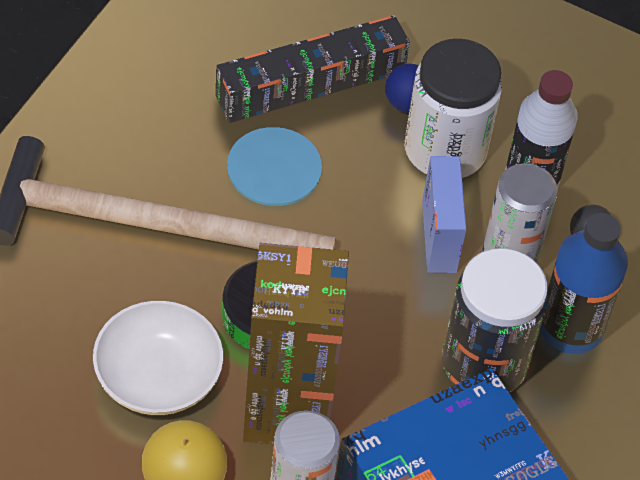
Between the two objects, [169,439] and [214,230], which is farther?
[214,230]

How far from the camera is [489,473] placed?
1688 mm

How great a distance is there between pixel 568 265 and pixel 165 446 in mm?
385

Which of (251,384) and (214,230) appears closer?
(251,384)

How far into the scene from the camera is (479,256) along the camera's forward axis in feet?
5.671

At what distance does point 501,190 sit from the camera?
1775 millimetres

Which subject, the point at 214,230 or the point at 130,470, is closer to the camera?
the point at 130,470

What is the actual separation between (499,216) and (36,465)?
46.5cm

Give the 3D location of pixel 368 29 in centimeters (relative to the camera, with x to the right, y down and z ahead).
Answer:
(4.8, -20.8, 197.7)

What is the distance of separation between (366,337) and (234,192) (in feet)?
0.659

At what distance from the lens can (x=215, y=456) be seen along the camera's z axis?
5.548ft

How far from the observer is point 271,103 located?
1.963 meters

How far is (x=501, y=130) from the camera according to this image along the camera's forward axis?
197.9 cm

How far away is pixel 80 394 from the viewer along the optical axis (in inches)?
70.15

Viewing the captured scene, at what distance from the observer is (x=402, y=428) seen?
1707mm

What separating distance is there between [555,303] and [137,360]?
37.9 cm

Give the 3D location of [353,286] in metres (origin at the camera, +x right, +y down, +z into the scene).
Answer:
(0.031, 0.043, 1.865)
